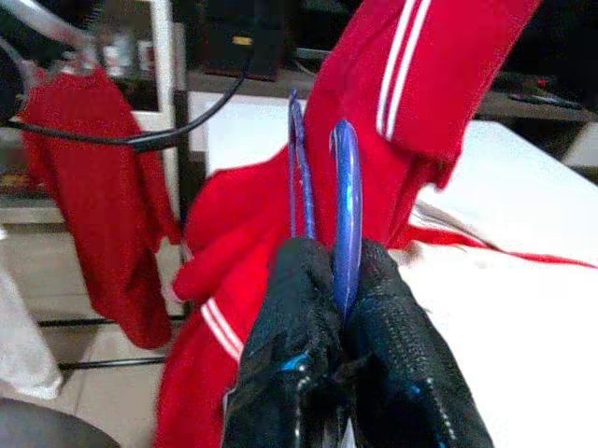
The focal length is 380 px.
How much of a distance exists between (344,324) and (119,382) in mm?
1038

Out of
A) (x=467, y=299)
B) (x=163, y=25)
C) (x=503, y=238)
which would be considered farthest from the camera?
(x=163, y=25)

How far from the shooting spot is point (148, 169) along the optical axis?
0.61m

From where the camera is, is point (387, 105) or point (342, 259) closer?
point (342, 259)

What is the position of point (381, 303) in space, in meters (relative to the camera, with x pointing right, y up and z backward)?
(0.014, -0.015, -0.066)

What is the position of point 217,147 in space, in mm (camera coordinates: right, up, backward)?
(-120, 106, -538)

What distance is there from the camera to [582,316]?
9.14 inches

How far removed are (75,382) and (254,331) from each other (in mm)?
1068

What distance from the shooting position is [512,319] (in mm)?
222

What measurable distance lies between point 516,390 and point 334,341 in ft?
0.59

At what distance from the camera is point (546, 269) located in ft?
0.87

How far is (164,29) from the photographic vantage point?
982mm

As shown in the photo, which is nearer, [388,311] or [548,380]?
[388,311]

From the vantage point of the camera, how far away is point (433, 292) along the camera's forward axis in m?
0.23

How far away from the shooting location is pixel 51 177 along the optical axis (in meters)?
0.73

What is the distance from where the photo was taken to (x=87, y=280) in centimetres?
86.4

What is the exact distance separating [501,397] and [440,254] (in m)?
0.10
